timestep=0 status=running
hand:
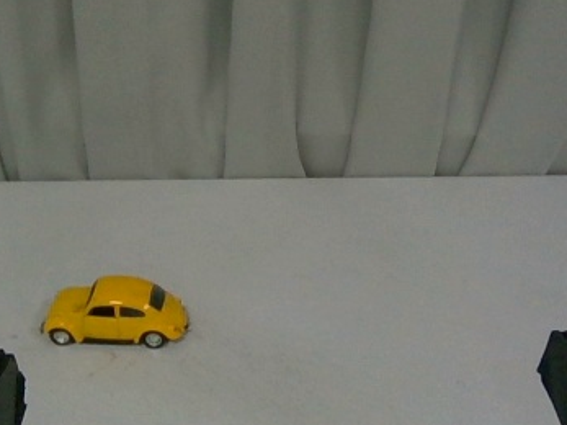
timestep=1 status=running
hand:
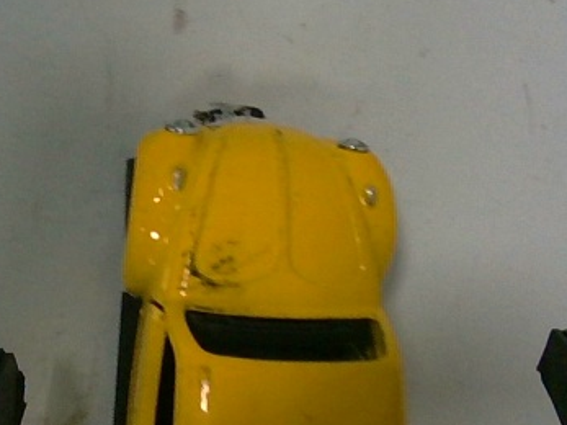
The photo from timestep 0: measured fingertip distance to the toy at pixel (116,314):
0.371 metres
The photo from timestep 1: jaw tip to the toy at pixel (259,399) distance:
0.009 metres
